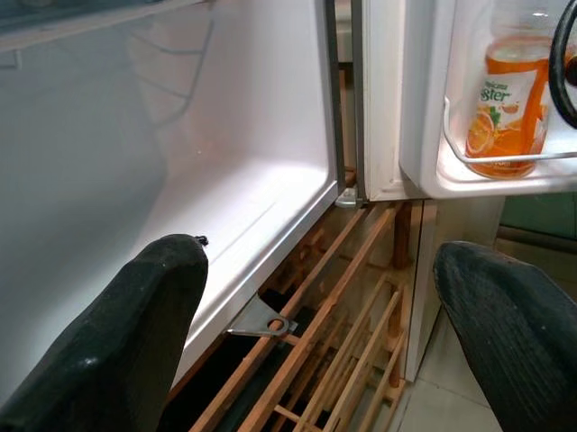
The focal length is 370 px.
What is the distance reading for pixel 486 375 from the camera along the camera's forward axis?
0.08m

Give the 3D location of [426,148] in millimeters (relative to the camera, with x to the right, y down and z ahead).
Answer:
(105, -54, 289)

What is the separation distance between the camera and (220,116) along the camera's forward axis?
436 millimetres

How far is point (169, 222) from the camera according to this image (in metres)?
0.38

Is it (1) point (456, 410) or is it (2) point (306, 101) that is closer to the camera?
(2) point (306, 101)

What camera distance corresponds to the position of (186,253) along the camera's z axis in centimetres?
8.5

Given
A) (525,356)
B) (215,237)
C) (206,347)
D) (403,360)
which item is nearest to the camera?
(525,356)

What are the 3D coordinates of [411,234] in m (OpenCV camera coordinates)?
(0.178, 0.028, 0.554)

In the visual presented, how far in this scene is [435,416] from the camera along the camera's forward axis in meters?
0.81

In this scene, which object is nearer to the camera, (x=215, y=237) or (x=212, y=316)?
(x=212, y=316)

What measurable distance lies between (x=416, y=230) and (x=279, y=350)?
0.34 meters

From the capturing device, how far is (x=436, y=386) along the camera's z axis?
33.75 inches

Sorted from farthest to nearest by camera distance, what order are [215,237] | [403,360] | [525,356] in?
[403,360], [215,237], [525,356]

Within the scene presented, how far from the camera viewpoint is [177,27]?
384 mm

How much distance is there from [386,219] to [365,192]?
0.04m

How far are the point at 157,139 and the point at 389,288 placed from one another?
1.353ft

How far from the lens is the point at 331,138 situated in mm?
383

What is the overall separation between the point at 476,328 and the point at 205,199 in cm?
35.7

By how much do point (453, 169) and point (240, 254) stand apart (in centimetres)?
19.6

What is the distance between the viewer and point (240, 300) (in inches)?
11.83

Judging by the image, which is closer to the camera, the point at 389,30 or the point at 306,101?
the point at 389,30

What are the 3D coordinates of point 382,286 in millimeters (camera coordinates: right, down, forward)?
(140, 111, 578)

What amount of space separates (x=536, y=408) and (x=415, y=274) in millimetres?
577
